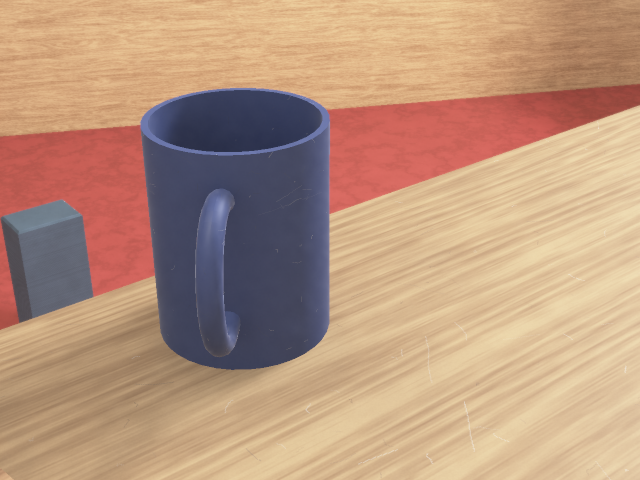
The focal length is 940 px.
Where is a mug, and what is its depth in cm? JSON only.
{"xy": [258, 227], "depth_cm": 36.1}
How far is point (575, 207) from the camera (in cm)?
52.7
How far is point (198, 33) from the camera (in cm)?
268.8
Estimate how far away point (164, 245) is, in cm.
37.9
